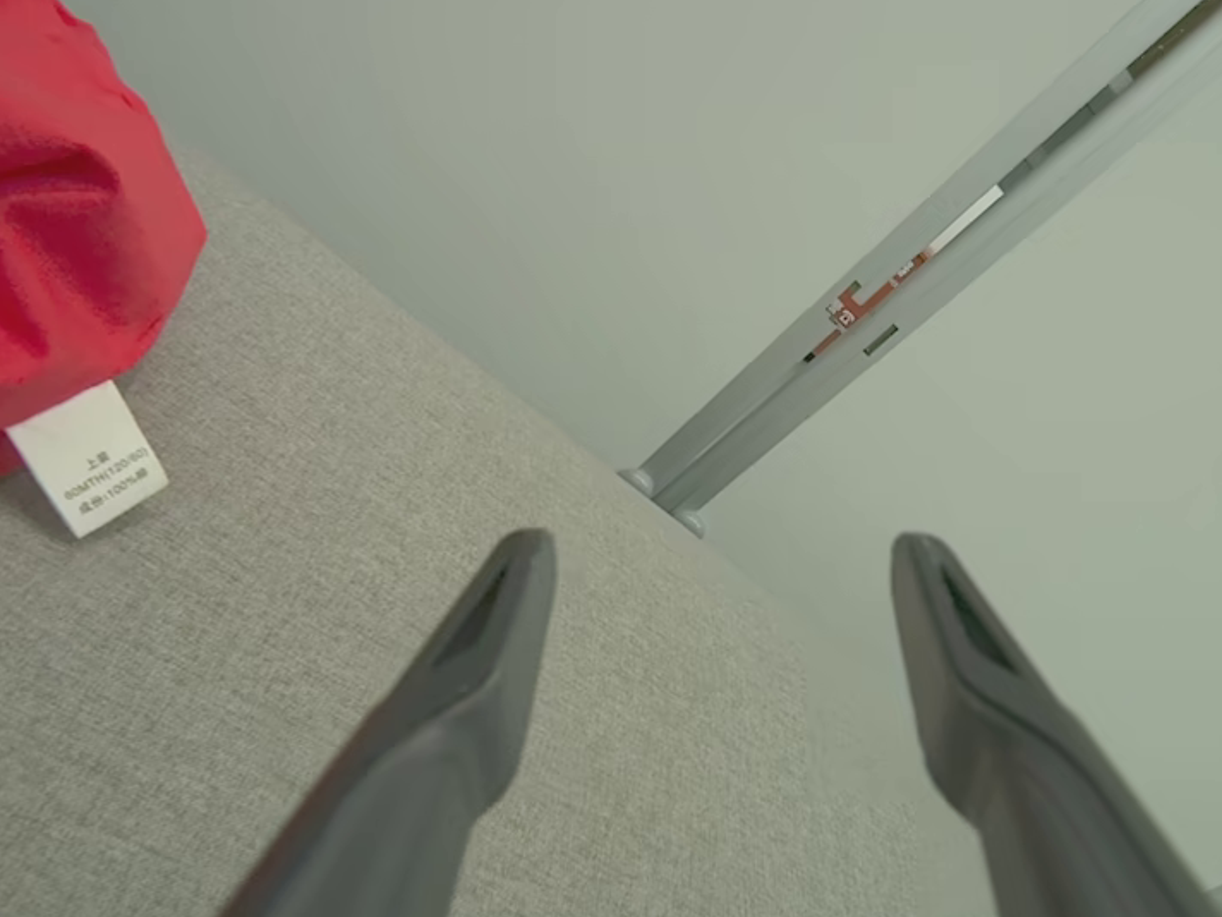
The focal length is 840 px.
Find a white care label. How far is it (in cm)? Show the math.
Position in the image: (83, 443)
Opposite edges: (59, 406), (121, 513)
Apparent size = √((121 − 59)² + (513 − 406)²) = 124 px
True size ≈ 2.9 cm
Depth = focal length × true size ÷ apparent size = 840 × 2.9 ÷ 124 = 19.6 cm
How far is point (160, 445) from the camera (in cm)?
24.5
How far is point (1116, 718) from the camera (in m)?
0.967
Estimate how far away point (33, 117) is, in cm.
17.2
